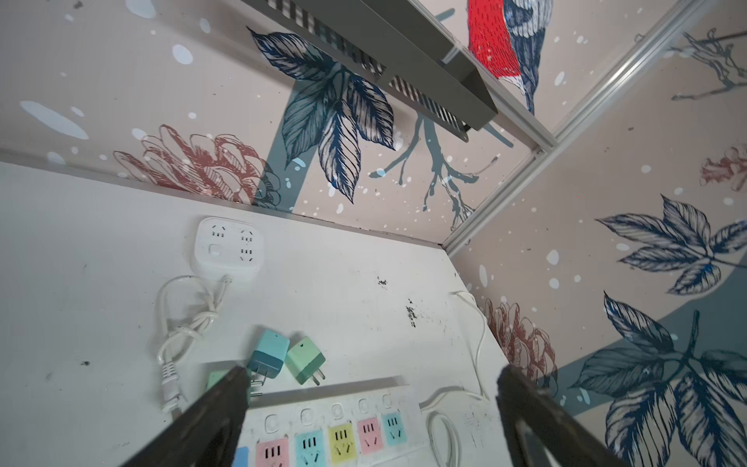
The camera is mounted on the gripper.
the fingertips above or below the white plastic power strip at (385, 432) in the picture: above
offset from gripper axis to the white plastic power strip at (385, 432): right 2.1 cm / down 30.6 cm
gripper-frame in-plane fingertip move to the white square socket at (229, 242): left 22.1 cm / down 11.8 cm
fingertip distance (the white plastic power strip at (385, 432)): 33.8 cm
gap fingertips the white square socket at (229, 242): 39.3 cm
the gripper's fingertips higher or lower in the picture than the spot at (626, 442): higher
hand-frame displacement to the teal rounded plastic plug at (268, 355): left 13.2 cm / down 20.6 cm / forward 17.7 cm
